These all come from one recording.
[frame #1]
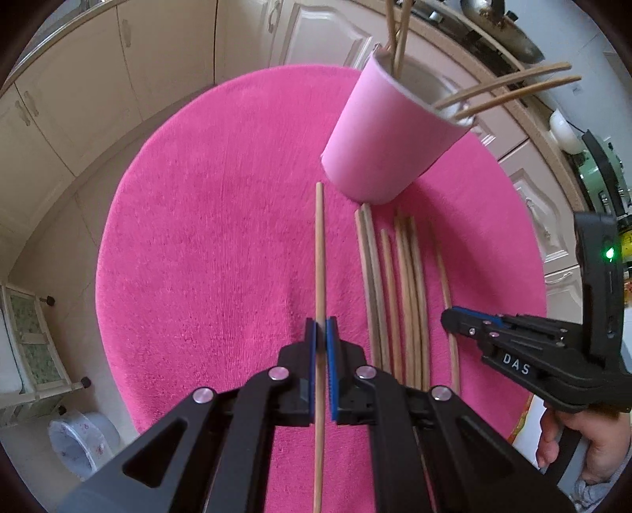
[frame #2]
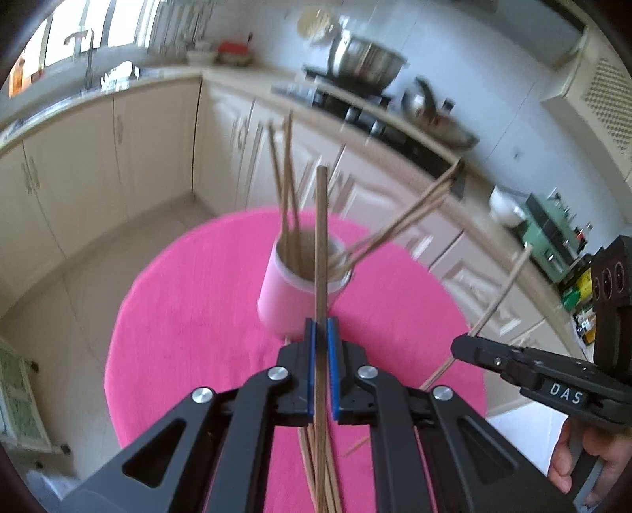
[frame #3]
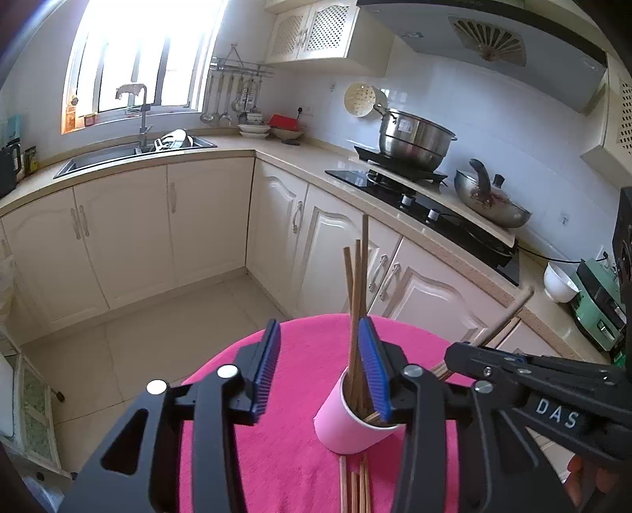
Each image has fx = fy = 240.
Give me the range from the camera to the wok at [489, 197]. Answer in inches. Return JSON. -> {"estimate_in": 21.6}
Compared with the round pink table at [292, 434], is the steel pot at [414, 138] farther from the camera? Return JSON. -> {"estimate": true}
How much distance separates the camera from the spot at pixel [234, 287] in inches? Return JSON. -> {"estimate_in": 53.6}
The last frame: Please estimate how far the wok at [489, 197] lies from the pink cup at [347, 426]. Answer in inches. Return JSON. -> {"estimate_in": 26.9}
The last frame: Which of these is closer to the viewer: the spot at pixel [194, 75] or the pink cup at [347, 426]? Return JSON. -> {"estimate": "pink cup at [347, 426]"}
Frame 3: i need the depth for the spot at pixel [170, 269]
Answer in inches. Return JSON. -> {"estimate_in": 41.5}
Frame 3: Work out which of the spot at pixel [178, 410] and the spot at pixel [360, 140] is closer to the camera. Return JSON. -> {"estimate": "spot at pixel [178, 410]"}
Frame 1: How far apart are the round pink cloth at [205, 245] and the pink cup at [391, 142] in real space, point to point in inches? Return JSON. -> {"estimate_in": 5.5}
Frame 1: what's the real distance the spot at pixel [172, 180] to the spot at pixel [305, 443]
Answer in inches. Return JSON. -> {"estimate_in": 8.7}
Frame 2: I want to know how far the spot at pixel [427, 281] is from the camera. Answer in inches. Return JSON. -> {"estimate_in": 17.3}
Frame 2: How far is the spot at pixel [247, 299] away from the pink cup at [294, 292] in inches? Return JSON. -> {"estimate_in": 4.1}
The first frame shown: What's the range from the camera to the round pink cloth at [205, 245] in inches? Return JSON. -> {"estimate_in": 6.1}
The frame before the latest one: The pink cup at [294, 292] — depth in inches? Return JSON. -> {"estimate_in": 8.6}
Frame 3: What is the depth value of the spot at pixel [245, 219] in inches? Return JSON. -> {"estimate_in": 48.5}
